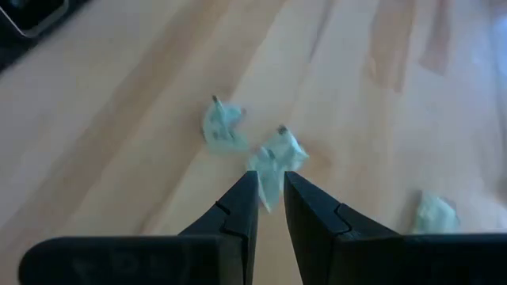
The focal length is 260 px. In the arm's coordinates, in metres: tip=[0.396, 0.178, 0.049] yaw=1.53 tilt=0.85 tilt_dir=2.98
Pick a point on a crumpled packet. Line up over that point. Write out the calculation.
Crumpled packet: pixel (276, 154)
Going straight down, the gripper lands at: (256, 214)
Error right in the picture ≈ 0.013 m
Error up in the picture ≈ 0.040 m
Picture right, in the arm's axes = (cos(yaw), sin(yaw)) = (cos(1.53), sin(1.53)) = (0.041, 0.999)
Picture up, in the arm's axes = (-sin(yaw), cos(yaw)) = (-0.999, 0.041)
Move = error right · picture right + error up · picture up = 0.013 · (0.041, 0.999) + 0.040 · (-0.999, 0.041) = (-0.039, 0.015) m
New position = tip + move = (0.396, 0.178) + (-0.039, 0.015) = (0.357, 0.193) m
Distance to move = √((-0.039)² + 0.015²) = 0.042 m
Lined up before moving (within 0.02 m)? 0.042 ≥ 0.02, so no
